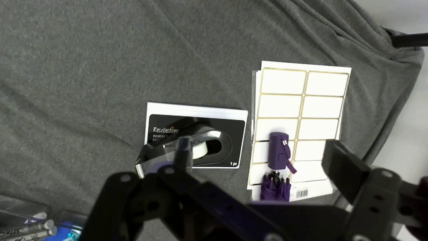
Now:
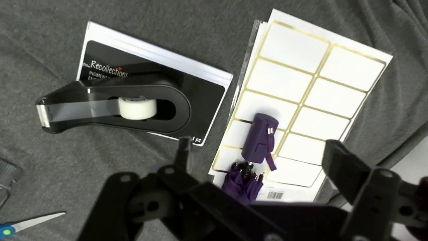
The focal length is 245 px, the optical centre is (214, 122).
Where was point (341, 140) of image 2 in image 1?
[337, 137]
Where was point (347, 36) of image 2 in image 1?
[316, 63]
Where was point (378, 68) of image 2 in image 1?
[344, 78]
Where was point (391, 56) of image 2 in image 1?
[350, 68]
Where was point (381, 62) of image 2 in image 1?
[345, 73]
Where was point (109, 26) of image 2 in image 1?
[159, 102]
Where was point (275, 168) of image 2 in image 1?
[295, 171]
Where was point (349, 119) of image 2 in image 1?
[337, 119]
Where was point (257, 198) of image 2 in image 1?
[290, 198]
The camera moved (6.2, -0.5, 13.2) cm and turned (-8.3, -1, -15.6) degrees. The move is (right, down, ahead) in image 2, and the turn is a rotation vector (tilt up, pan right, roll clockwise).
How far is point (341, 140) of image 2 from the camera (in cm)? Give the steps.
Match in image 1: (337, 137)
Lens distortion: small
Corrected for the turn = (337, 137) rotated by (8.3, 1, 15.6) degrees = (338, 135)
Shift in y = 135 - 140 = -5 px, too small to triangulate
Estimated depth ~ 44.4 cm
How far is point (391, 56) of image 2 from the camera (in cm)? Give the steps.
Match in image 1: (350, 68)
Lens distortion: small
Corrected for the turn = (350, 68) rotated by (8.3, 1, 15.6) degrees = (375, 71)
Shift in x = 375 - 391 = -16 px
Pixels from centre = 375 - 214 = 161 px
Depth = (focal length * move right - pixels from centre * move ahead) / shift = (245 * 6.2 - 161 * 13.2) / (-16) = (1519 - 2125.2) / (-16) = -606.2 / (-16) = 37.9 cm
